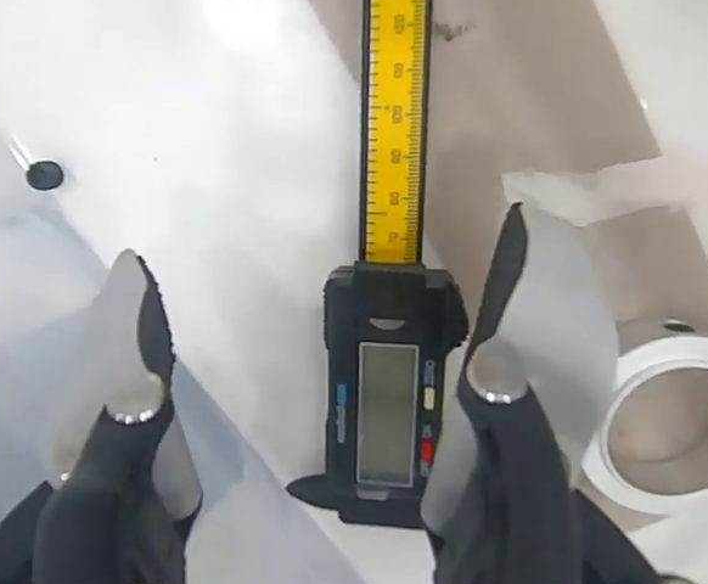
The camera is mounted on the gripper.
Which has more distance from the camera: the digital caliper @ (389,399) or the point at (200,577)?
[A] the point at (200,577) [B] the digital caliper @ (389,399)
Answer: [A]
which one is more distant the point at (490,419) or the point at (636,422)
[A] the point at (636,422) [B] the point at (490,419)
Answer: [A]
Estimate the camera's range to the point at (198,549).
[A] 330 millimeters [B] 590 millimeters [C] 185 millimeters
Answer: [C]
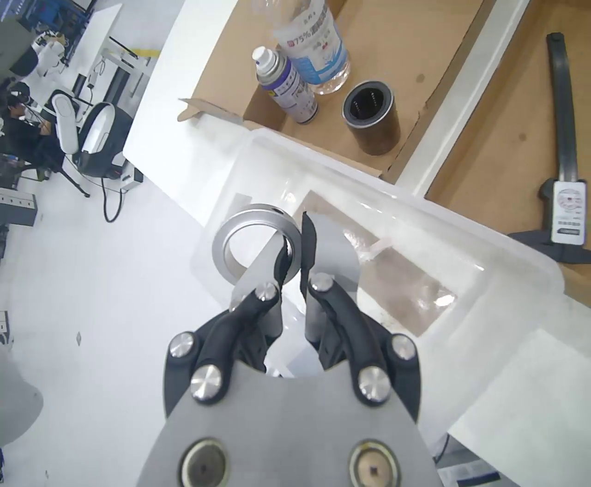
Which has more distance from the camera: the point at (488,188) or the point at (327,251)?
[A] the point at (488,188) [B] the point at (327,251)
Answer: [A]
which one is more distant the point at (103,433) or the point at (390,50)
[A] the point at (390,50) [B] the point at (103,433)
Answer: [B]
Estimate the camera's range to the point at (421,276).
[A] 238 millimeters [B] 44 millimeters [C] 78 millimeters [D] 136 millimeters
Answer: [A]
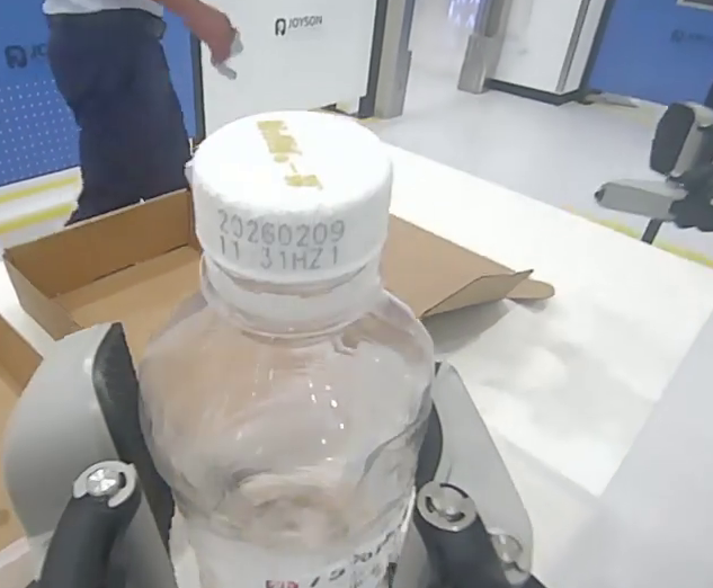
Which has more distance from the camera: the point at (328,392) or the partition panels @ (290,23)?
[A] the point at (328,392) [B] the partition panels @ (290,23)
Answer: [B]
which one is more distant the point at (38,114) or the point at (275,135)
[A] the point at (38,114) [B] the point at (275,135)
Answer: [A]
Estimate the camera's range to the point at (443,150).
[A] 1883 millimeters [B] 1045 millimeters [C] 6122 millimeters [D] 3396 millimeters
Answer: [D]
